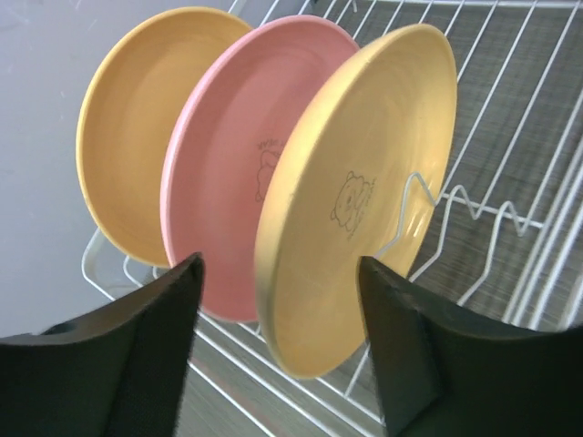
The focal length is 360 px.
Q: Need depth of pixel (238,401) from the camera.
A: roughly 12.4 inches
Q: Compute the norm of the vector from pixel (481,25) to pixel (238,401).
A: roughly 16.1 inches
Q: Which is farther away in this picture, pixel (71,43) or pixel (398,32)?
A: pixel (71,43)
